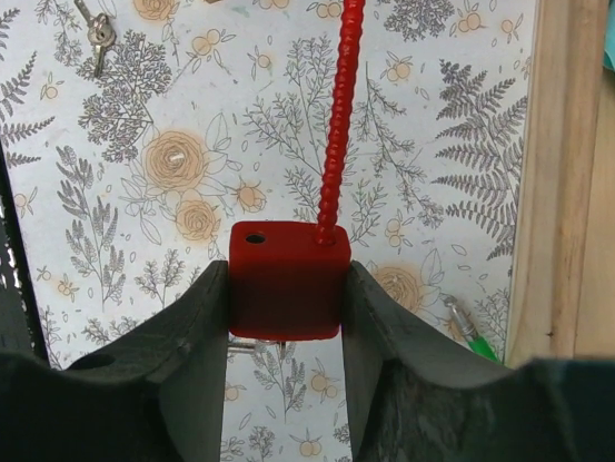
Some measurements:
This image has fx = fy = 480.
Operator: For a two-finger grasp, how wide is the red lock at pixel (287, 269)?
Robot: ~31 millimeters
